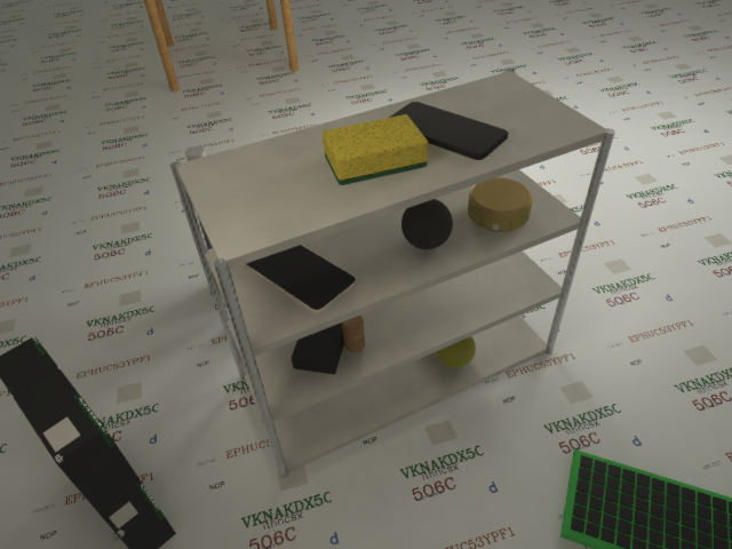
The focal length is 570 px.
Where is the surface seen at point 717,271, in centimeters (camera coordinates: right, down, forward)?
(67.7, -0.5, 109.8)

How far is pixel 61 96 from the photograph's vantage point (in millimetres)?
1786

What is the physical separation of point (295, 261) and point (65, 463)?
0.338 metres

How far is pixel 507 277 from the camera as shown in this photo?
903 mm

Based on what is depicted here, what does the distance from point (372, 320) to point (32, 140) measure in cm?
128.0

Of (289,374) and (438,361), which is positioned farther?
(438,361)

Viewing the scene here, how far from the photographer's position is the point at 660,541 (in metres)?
0.730

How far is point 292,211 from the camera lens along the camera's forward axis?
1.973 ft

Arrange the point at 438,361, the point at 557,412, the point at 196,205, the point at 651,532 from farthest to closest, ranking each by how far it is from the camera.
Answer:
the point at 438,361
the point at 557,412
the point at 651,532
the point at 196,205

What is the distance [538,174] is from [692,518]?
829 millimetres

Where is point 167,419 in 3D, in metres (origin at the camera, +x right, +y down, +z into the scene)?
(-0.319, 0.232, 0.916)

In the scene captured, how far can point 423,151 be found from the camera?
2.078 ft

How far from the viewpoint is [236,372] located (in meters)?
0.978

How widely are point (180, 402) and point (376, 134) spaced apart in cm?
57.0

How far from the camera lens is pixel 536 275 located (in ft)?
2.966

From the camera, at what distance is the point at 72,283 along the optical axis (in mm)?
1160

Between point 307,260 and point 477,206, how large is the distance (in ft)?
0.781

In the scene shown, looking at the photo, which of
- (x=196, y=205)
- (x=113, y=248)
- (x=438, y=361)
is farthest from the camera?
(x=113, y=248)

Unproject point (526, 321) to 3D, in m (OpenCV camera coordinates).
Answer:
(0.290, 0.086, 1.029)

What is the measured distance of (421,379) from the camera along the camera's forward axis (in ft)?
3.070

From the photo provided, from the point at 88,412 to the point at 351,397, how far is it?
0.413 metres

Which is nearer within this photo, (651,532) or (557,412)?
(651,532)
